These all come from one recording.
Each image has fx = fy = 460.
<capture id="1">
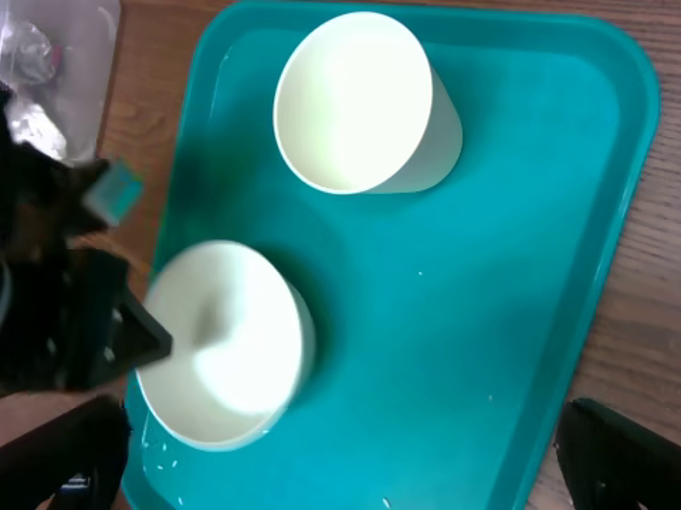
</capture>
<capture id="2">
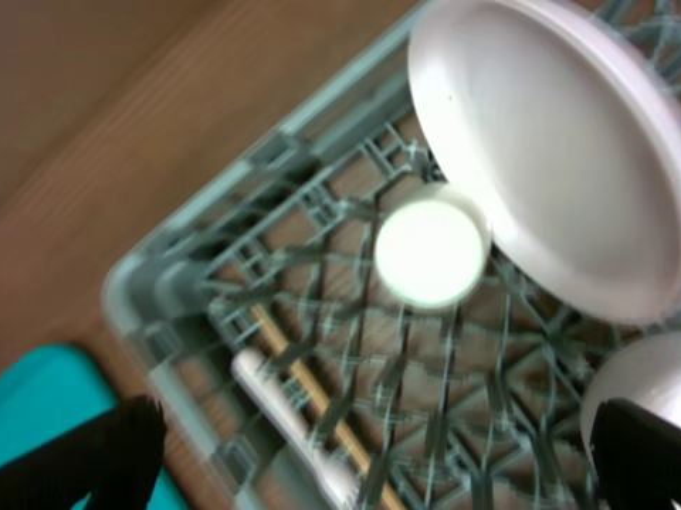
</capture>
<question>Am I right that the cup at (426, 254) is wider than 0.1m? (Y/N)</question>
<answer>N</answer>
